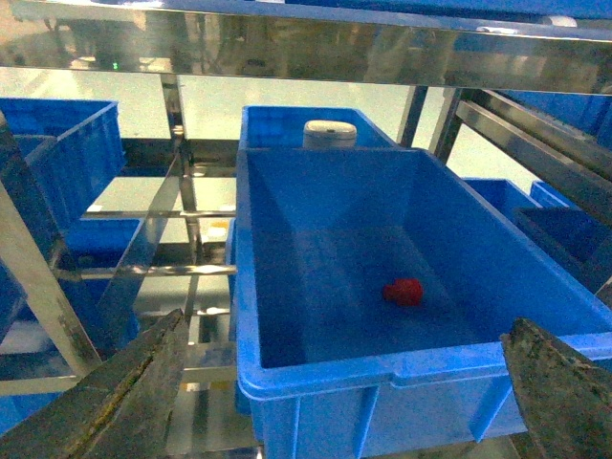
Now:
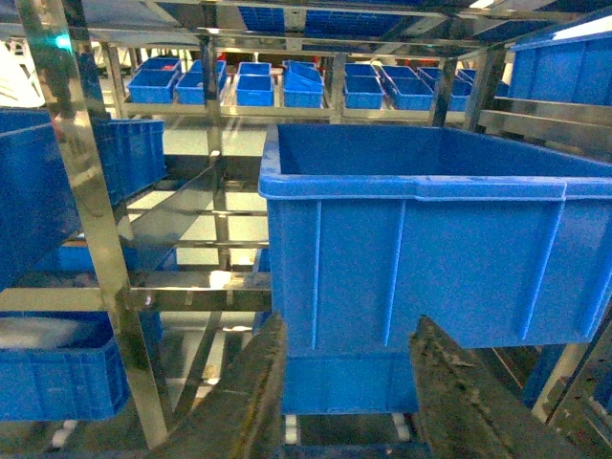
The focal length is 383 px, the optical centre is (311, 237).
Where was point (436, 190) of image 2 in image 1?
[410, 380]
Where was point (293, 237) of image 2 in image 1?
[273, 412]
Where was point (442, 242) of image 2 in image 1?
[411, 399]
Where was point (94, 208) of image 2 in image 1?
[62, 321]
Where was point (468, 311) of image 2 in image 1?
[429, 430]
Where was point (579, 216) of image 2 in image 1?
hidden
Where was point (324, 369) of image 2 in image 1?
hidden
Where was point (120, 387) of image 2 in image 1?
hidden
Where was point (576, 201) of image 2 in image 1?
hidden
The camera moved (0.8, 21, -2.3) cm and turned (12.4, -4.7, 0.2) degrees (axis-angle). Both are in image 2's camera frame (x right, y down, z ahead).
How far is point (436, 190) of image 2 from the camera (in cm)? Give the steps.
Same point in image 1: (410, 380)
Lens distortion: small
Without the rotation = (410, 380) rotated by (-12.4, 4.7, -0.2) degrees = (459, 490)
Disparity in y = 490 - 190 = 300 px
Pixels from centre = 490 - 237 = 253 px
Depth = (focal length · move down - pixels from centre · move ahead) / disparity = (383 · 21 - 253 · (-2.3)) / 300 = (8043 - (-581.9)) / 300 = 8624.9 / 300 = 28.7 cm
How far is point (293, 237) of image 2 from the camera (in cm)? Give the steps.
Same point in image 1: (273, 412)
Lens distortion: small
Without the rotation = (273, 412) rotated by (-12.4, 4.7, -0.2) degrees = (302, 524)
Disparity in y = 524 - 237 = 287 px
Pixels from centre = 524 - 237 = 287 px
Depth = (focal length · move down - pixels from centre · move ahead) / disparity = (383 · 21 - 287 · (-2.3)) / 287 = (8043 - (-660.1)) / 287 = 8703.1 / 287 = 30.3 cm
